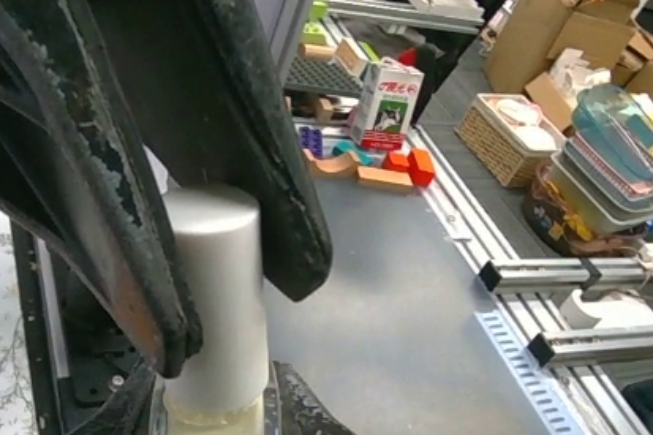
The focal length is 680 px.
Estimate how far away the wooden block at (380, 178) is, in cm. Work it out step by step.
Actual span ≈ 7.7 cm
Edges: (358, 174), (413, 185)
Span in the image = √((413 − 358)² + (185 − 174)²) = 56 px
Depth = focal length × actual span / span in the image = 680 × 7.7 / 56 = 93.5 cm
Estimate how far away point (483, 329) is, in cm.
75.7
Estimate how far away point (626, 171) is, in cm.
228.5
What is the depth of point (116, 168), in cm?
8.1
